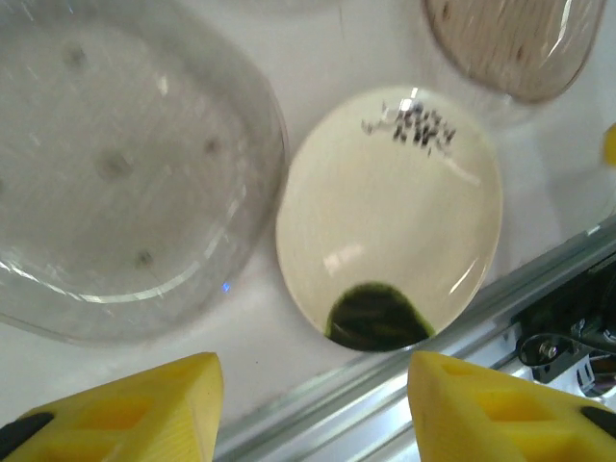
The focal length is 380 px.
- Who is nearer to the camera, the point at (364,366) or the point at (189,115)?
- The point at (189,115).
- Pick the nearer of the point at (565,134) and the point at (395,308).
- The point at (395,308).
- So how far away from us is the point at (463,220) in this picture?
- About 25.4cm.
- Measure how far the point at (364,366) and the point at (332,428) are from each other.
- About 4.3cm.
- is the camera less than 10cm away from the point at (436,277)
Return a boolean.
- False
